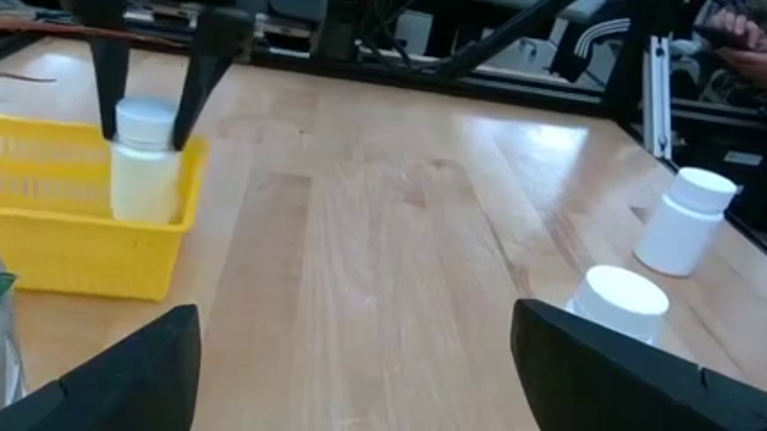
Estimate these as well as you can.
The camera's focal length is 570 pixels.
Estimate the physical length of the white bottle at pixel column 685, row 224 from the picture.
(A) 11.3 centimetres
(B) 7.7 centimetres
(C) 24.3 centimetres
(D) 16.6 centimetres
(B) 7.7 centimetres
